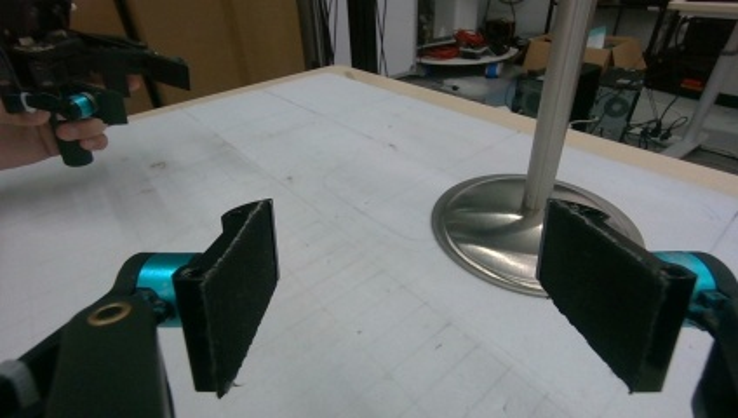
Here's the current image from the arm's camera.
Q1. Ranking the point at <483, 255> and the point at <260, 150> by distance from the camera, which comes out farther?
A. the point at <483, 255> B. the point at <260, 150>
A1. B.

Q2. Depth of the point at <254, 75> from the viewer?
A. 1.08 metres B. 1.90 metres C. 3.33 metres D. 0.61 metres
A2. B.

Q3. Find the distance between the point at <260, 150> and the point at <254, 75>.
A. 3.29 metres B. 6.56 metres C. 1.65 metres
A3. C.

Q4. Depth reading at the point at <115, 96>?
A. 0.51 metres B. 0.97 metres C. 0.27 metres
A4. C.

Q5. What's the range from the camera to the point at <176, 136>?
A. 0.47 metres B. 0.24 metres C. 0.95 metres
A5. A.

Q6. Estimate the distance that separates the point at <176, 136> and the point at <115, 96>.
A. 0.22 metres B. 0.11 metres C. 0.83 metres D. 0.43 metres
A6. A.

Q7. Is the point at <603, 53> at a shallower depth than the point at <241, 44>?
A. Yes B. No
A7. B.

